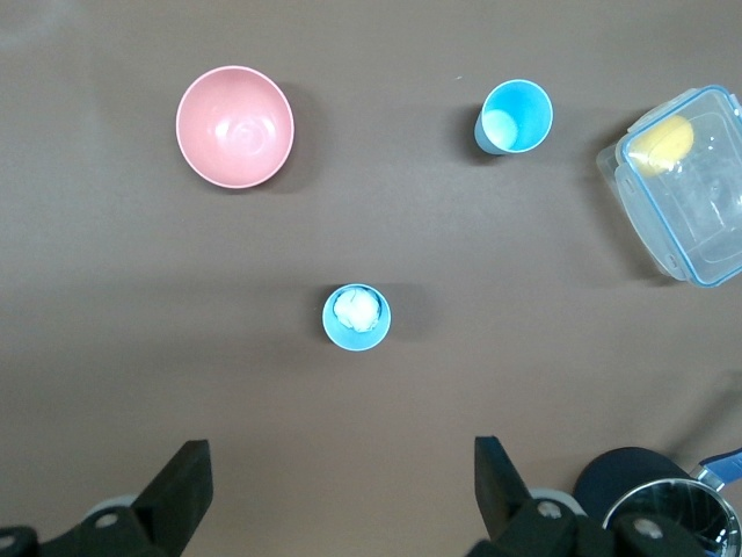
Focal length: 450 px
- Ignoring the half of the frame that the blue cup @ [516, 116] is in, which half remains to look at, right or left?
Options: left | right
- left
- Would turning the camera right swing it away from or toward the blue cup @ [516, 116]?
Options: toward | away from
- toward
